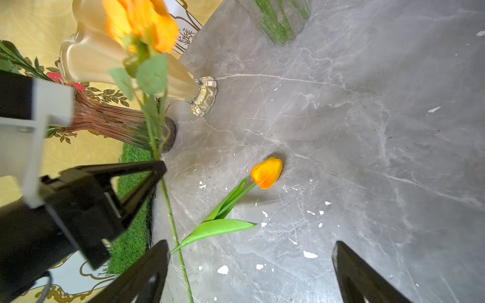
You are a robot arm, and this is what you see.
Taking its longest dimension, the orange tulip at column 265, row 173 measures about 46 mm.
A gripper closing on the orange tulip at column 265, row 173 needs an opening of about 32 mm.
